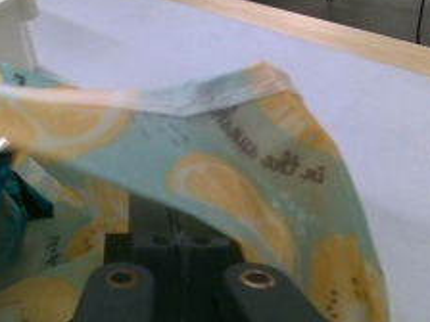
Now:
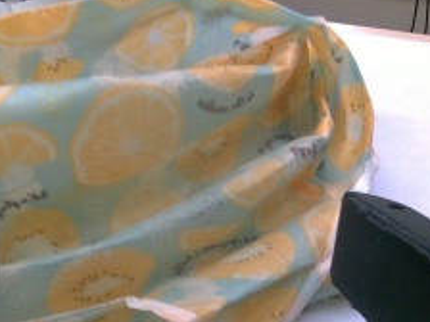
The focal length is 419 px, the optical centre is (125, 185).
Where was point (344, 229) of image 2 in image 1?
on the gripper
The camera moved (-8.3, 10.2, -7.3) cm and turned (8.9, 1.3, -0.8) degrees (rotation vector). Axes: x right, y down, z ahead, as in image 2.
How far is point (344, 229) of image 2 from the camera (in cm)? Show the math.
In image 1: it moves with the camera, so can't triangulate
Depth ≈ 9.0 cm
